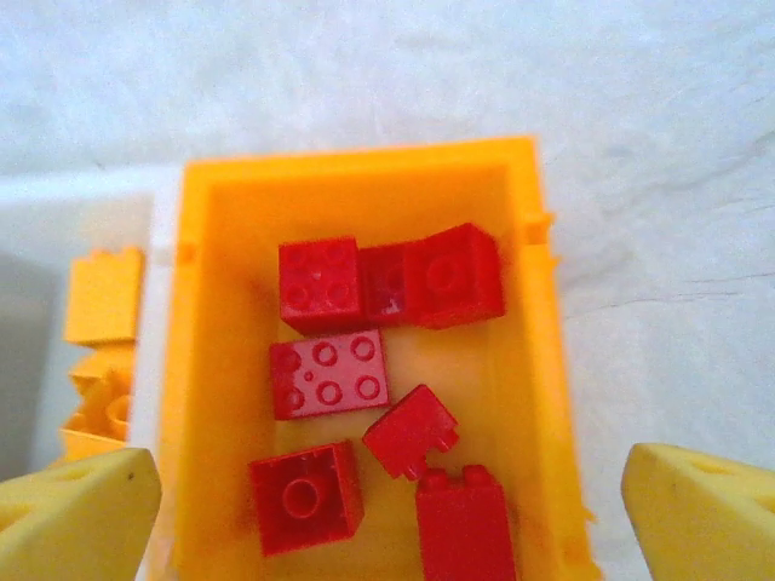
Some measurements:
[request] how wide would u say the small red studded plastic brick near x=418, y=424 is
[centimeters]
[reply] 2.0
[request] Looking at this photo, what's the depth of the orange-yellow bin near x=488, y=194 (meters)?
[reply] 0.161
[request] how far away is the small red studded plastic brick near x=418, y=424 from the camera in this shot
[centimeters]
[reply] 17.7
